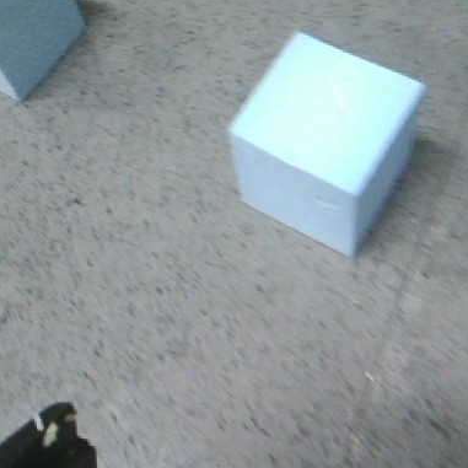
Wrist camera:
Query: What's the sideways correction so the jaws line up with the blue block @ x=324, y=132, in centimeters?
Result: Right: 2.0 centimeters.
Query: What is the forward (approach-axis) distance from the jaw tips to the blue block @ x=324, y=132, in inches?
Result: Around 5.7 inches.
